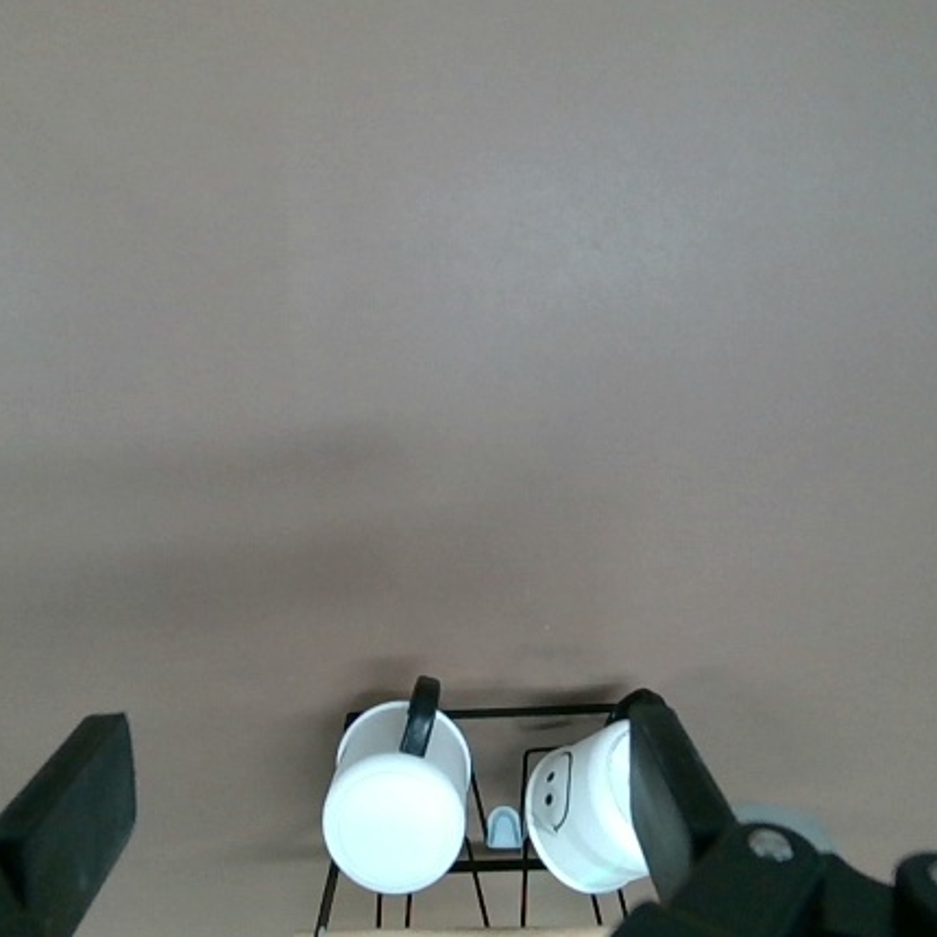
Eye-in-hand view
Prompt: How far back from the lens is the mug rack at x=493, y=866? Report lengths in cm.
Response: 59.2 centimeters

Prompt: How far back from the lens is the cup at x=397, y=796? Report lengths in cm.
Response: 50.2 centimeters

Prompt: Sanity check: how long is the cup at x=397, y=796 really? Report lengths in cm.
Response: 11.7 centimeters

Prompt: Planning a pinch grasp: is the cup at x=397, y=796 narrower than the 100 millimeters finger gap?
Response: yes

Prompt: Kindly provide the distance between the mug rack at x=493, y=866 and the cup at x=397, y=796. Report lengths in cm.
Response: 14.3 centimeters

